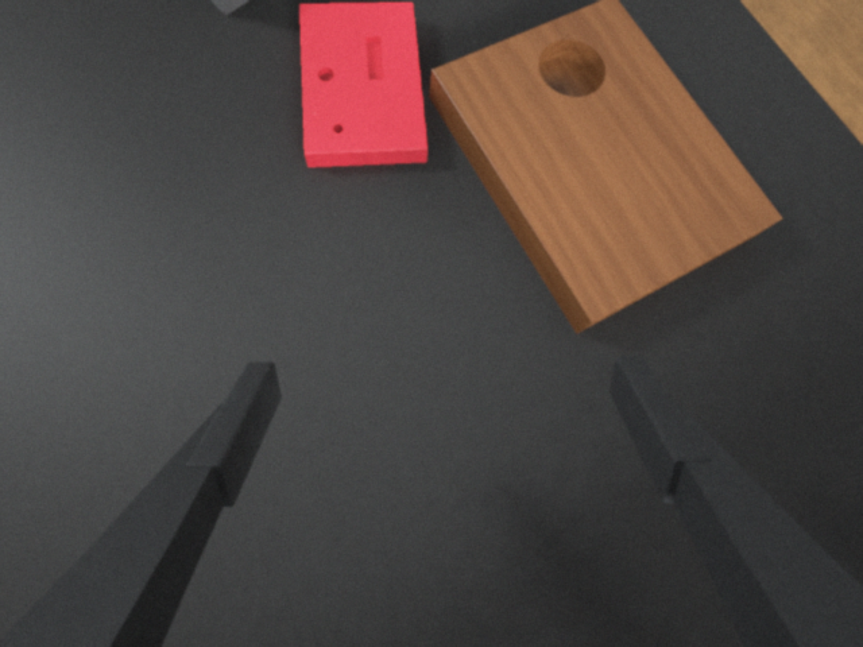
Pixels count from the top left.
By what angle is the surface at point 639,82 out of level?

About 0°

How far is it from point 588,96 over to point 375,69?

About 10 cm

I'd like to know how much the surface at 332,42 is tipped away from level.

About 0°

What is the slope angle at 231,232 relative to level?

About 0°

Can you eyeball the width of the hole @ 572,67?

About 3 cm

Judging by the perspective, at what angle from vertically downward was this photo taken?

About 16°

